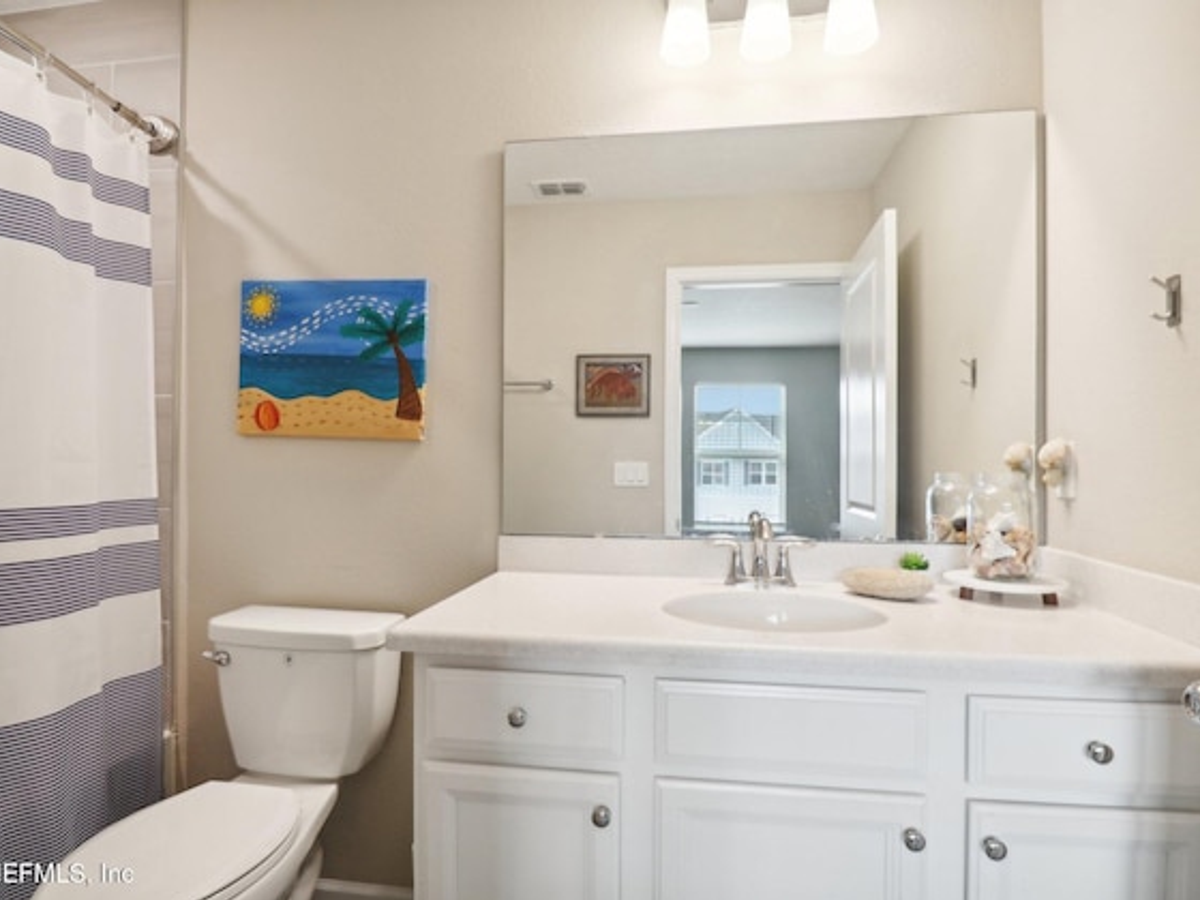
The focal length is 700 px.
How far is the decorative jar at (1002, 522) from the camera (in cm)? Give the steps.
Edge pixels: (1002, 477), (1002, 579)
True size ≈ 21.6 cm
Size in the image = 579 − 477 = 102 px
Distance = focal length × true size ÷ size in the image = 700 × 21.6 ÷ 102 = 148.2 cm
